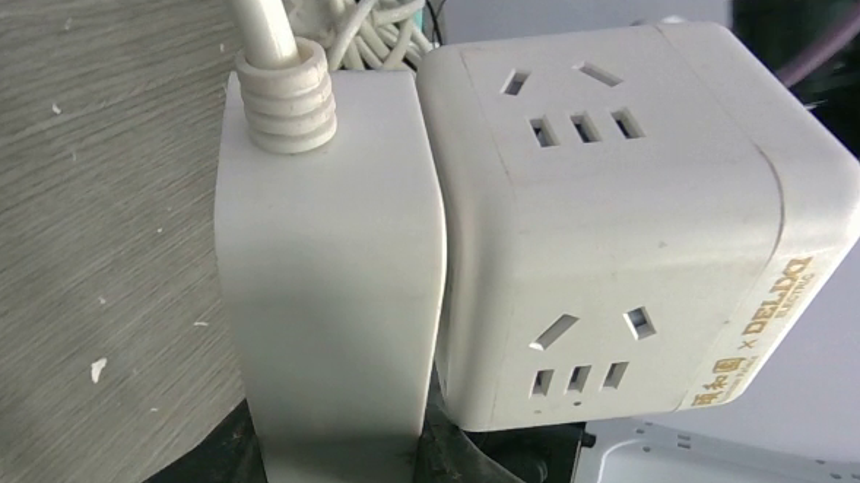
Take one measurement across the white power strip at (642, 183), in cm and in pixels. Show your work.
True size ≈ 7.0 cm
Edges: (627, 29), (666, 411)
Apparent size = √((666 − 627)² + (411 − 29)²) = 384 px
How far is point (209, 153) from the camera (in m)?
0.305
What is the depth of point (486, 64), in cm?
10.7
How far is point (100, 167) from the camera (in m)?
0.247
